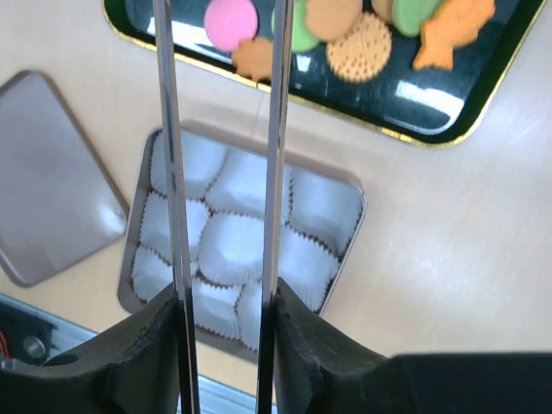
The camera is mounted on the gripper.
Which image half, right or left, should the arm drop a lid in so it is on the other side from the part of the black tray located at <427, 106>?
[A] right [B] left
B

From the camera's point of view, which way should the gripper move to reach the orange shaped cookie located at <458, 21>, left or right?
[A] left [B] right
B

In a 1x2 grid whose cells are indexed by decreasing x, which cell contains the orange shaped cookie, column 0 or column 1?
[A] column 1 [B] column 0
B

